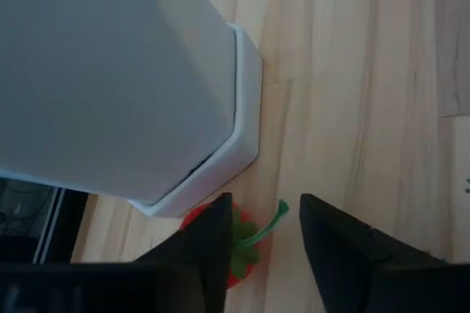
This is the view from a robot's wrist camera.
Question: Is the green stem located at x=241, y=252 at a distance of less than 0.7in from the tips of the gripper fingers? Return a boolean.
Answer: False

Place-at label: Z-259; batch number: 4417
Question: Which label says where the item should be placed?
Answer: Z-259

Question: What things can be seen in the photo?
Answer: A large white object, a red item with a green top and stem, dark gripper fingers

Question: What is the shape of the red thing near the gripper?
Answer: Round

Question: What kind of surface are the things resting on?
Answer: A light wooden surface

